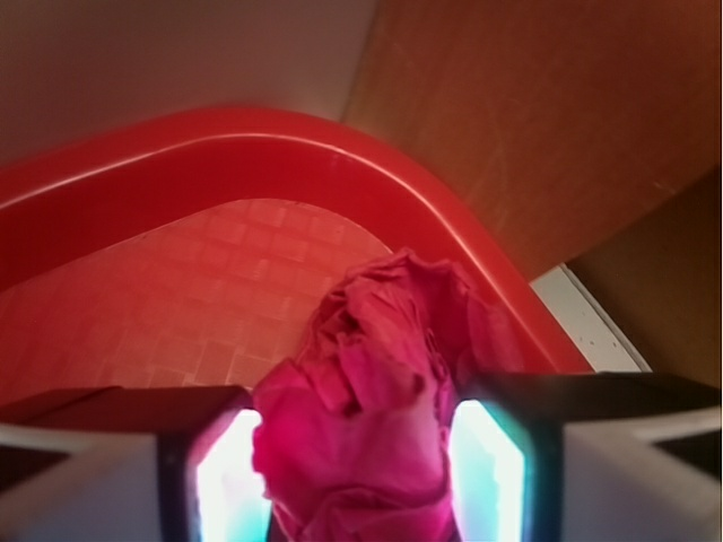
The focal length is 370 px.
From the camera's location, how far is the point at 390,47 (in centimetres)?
9.2

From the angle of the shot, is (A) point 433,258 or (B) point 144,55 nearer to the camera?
(B) point 144,55

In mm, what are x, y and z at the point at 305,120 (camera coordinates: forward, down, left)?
(97, -41, 10)

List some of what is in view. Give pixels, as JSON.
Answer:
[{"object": "red paper", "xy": [372, 396]}]

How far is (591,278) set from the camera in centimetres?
12.7

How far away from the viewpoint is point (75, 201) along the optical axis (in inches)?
3.01

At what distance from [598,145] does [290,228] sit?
71mm

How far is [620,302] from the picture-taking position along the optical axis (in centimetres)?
12.2

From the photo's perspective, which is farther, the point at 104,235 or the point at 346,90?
the point at 346,90

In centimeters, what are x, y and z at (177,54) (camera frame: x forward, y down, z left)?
(7.5, -4.7, 3.5)

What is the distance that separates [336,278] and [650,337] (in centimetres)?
11.0

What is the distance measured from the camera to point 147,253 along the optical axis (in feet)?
0.288

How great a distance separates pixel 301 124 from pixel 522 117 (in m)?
0.053

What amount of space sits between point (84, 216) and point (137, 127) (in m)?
0.023

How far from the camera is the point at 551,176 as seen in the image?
77 mm

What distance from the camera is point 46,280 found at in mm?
79

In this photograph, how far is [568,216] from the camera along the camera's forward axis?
7.8cm
